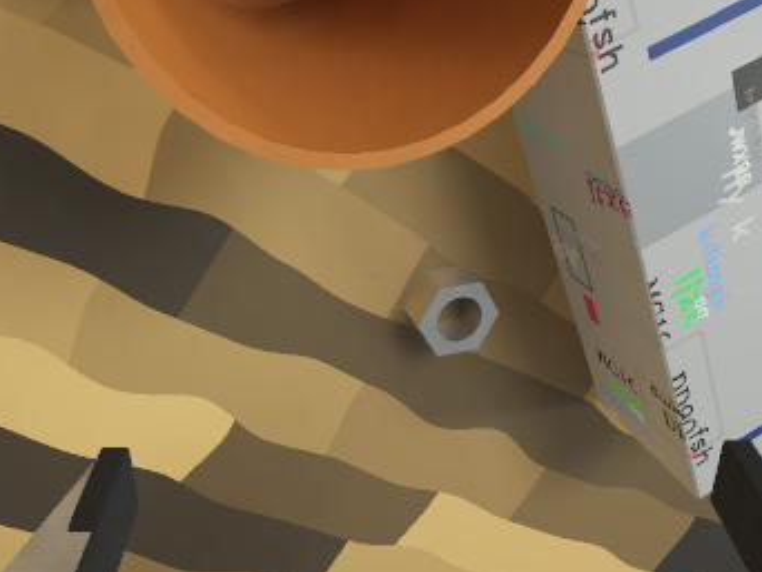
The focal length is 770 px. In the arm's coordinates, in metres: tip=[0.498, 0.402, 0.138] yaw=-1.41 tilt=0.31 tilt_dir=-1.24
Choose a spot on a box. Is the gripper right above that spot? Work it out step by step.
Box: pixel (754, 107)
Spot straight below the gripper: (285, 231)
Gap right in the picture ≈ 0.119 m
Gap up in the picture ≈ 0.043 m
Picture right, in the arm's axes = (cos(yaw), sin(yaw)) = (cos(-1.41), sin(-1.41)) = (0.160, -0.987)
Picture up, in the arm's axes = (-sin(yaw), cos(yaw)) = (0.987, 0.160)
Move = gap right × picture right + gap up × picture up = 0.119 × (0.160, -0.987) + 0.043 × (0.987, 0.160) = (0.061, -0.111) m
Target = tip + move = (0.498, 0.402) + (0.061, -0.111) = (0.559, 0.291) m
Distance to move = √(0.061² + (-0.111)²) = 0.127 m
Lined up (within 0.02 m)? 0.127 ≥ 0.02, so no
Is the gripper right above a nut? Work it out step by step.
Nut: pixel (457, 326)
Spot straight below the gripper: (285, 231)
Gap right in the picture ≈ 0.058 m
Gap up in the picture ≈ -0.042 m
Picture right, in the arm's axes = (cos(yaw), sin(yaw)) = (cos(-1.41), sin(-1.41)) = (0.160, -0.987)
Picture up, in the arm's axes = (-sin(yaw), cos(yaw)) = (0.987, 0.160)
Move = gap right × picture right + gap up × picture up = 0.058 × (0.160, -0.987) + (-0.042) × (0.987, 0.160) = (-0.032, -0.064) m
Target = tip + move = (0.498, 0.402) + (-0.032, -0.064) = (0.466, 0.338) m
Distance to move = √((-0.032)² + (-0.064)²) = 0.072 m
Lined up (within 0.02 m)? 0.072 ≥ 0.02, so no
